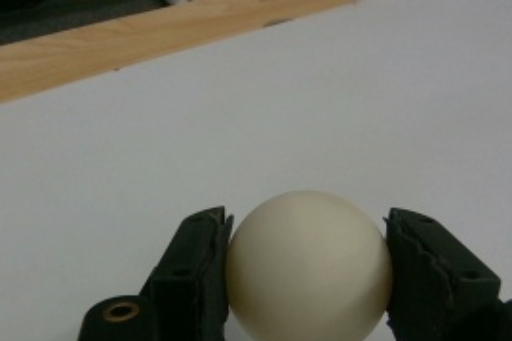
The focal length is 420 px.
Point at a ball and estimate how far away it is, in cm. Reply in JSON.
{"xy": [309, 261], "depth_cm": 7.8}
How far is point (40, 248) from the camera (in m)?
0.161
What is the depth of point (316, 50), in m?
0.278
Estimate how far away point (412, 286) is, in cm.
8.4
